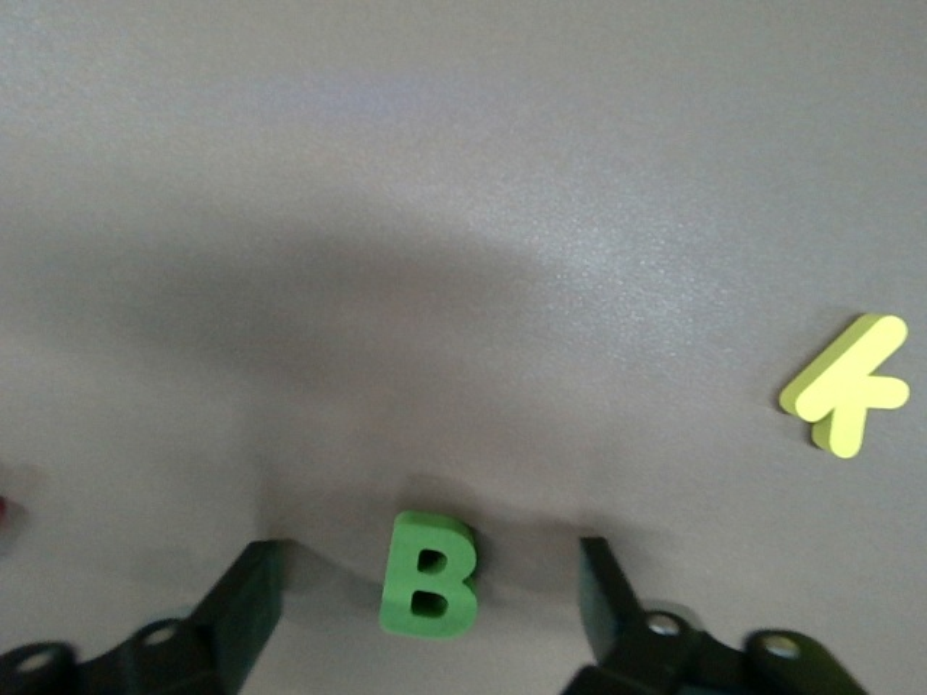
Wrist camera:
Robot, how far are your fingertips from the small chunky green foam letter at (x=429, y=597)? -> 0.016 m away.
